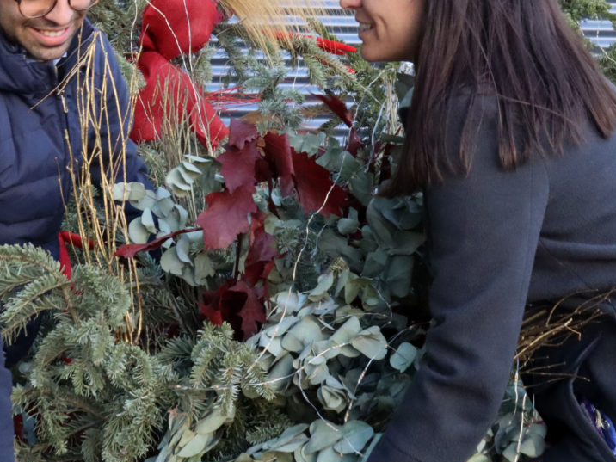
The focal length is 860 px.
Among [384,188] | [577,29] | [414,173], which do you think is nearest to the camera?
[414,173]

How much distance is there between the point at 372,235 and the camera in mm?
1288

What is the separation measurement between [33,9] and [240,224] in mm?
451

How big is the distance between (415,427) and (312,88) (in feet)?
7.56

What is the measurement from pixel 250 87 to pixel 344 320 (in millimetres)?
493

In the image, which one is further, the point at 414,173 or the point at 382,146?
the point at 382,146

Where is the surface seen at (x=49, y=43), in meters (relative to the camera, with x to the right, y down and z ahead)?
(-0.39, -0.28, 1.26)

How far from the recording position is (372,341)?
1.17m

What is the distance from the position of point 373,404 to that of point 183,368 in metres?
0.28

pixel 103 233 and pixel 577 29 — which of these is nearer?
pixel 103 233

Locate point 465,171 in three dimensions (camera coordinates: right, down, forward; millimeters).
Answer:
(178, -68, 998)

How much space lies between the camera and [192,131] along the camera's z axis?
5.80 ft

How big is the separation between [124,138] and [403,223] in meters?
0.52

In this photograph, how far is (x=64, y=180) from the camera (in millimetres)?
1402

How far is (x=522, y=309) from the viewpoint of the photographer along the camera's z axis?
102 cm

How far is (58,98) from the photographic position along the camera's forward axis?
1369mm

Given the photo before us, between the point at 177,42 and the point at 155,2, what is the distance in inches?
4.3

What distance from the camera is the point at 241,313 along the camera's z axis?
48.3 inches

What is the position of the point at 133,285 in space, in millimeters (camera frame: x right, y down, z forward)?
(-260, 81, 1276)

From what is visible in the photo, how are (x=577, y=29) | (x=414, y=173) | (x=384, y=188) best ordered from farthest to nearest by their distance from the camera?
1. (x=577, y=29)
2. (x=384, y=188)
3. (x=414, y=173)

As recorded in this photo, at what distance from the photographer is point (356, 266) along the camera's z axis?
4.36 feet

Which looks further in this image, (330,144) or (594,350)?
(330,144)

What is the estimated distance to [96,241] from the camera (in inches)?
48.9
